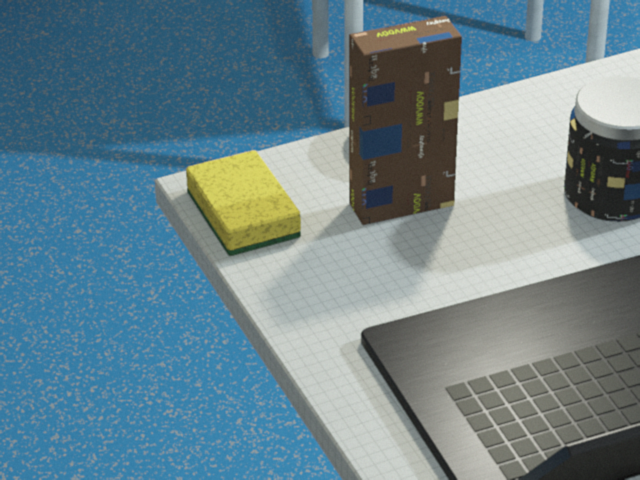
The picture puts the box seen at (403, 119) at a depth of 5.4 ft.
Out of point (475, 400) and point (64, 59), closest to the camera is point (475, 400).
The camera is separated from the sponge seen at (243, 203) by 5.5 ft.
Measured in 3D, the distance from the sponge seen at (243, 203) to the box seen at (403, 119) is 0.5 ft.
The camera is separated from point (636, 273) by 5.3 ft.
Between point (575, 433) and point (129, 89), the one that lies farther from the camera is point (129, 89).
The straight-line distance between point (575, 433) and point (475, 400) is 0.3 ft.
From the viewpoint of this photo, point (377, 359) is 5.0 ft away.
